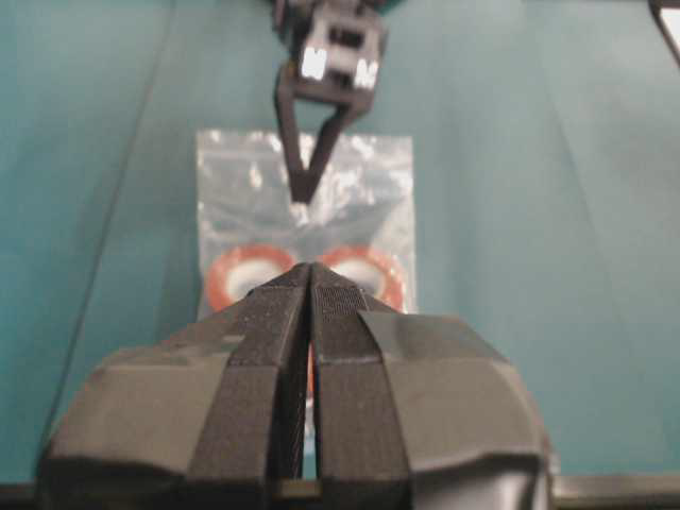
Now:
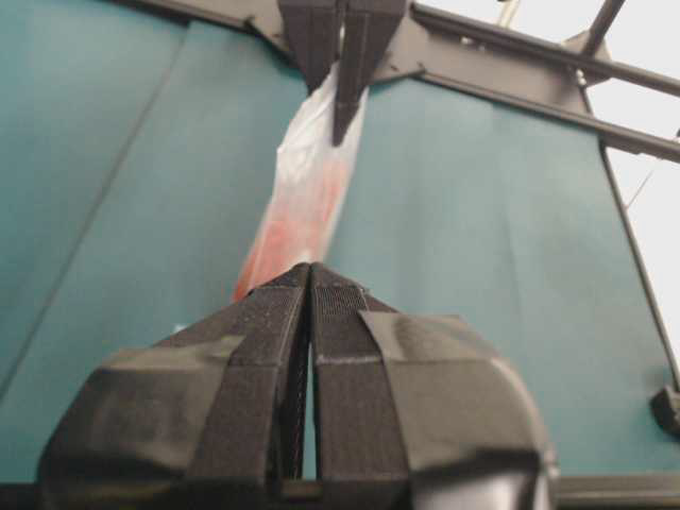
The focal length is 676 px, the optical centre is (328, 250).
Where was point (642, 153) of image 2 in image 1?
out of view
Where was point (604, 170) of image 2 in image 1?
[661, 36]
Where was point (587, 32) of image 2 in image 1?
out of view
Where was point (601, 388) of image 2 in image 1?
out of view
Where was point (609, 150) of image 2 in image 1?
[664, 12]
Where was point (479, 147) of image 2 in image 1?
[517, 42]
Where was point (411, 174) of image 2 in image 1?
[445, 90]
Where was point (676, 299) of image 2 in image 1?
out of view
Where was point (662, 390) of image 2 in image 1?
out of view
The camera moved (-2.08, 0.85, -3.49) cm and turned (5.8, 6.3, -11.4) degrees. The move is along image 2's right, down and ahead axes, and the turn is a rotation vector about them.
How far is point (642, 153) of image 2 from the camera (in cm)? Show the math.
Match in image 1: out of view, so can't triangulate
Depth ≈ 71.2 cm
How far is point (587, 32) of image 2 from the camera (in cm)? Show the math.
Match in image 1: out of view, so can't triangulate
Depth ≈ 86.1 cm
